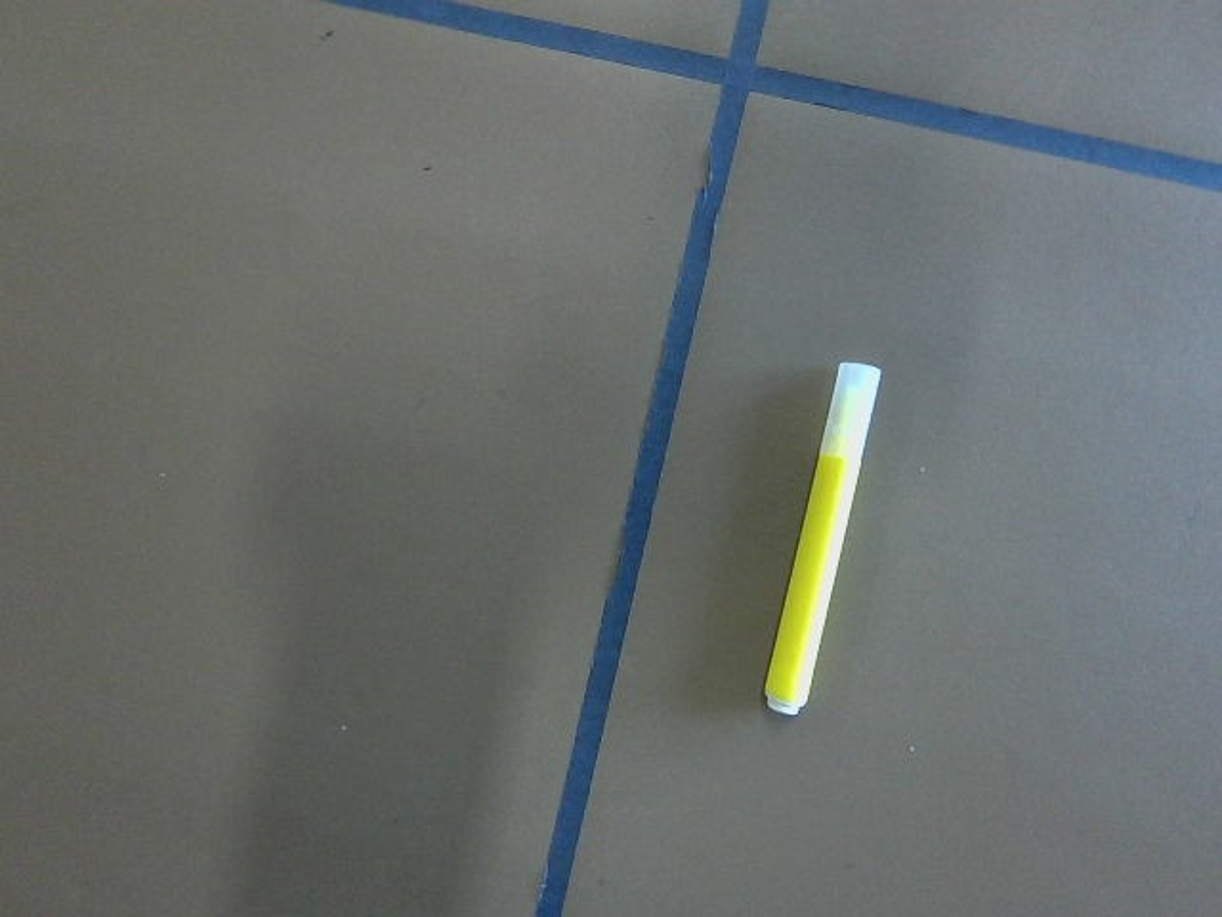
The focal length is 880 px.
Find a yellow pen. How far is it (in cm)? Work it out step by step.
Pixel: (791, 669)
Endpoints: (782, 711), (860, 364)
Size in pixels = √((860 − 782)² + (711 − 364)²) = 356 px
Physical size ≈ 13.2 cm
Depth = focal length × physical size / size in pixels = 880 × 13.2 / 356 = 32.6 cm
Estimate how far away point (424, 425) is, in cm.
34.2
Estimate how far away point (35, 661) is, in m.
0.35
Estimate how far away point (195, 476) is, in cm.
34.5
